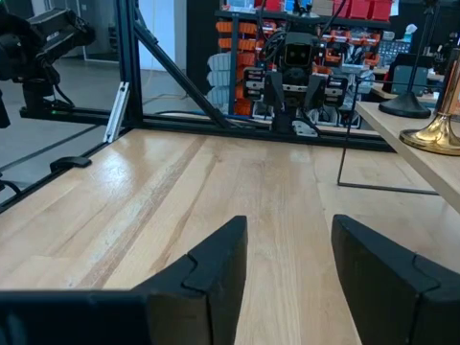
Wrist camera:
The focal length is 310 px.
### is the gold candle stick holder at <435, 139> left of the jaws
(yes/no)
no

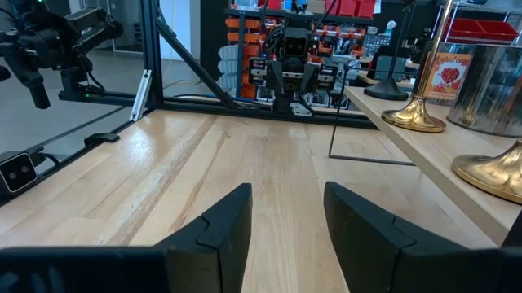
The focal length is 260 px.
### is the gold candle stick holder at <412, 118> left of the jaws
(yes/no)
no

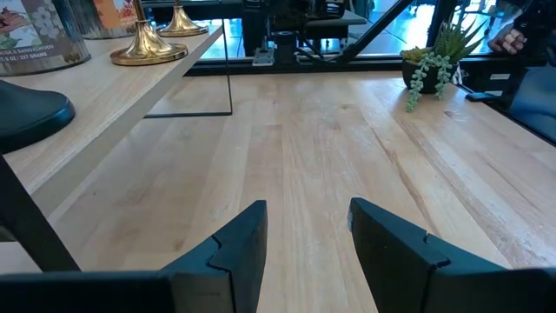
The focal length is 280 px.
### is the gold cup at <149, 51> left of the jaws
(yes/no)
yes

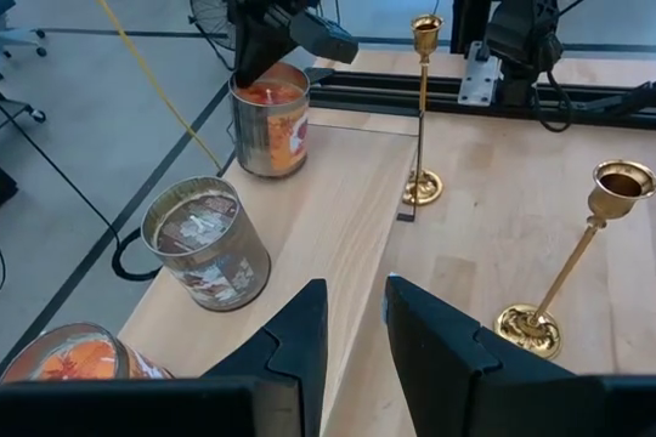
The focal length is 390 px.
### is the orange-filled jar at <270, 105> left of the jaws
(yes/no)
yes

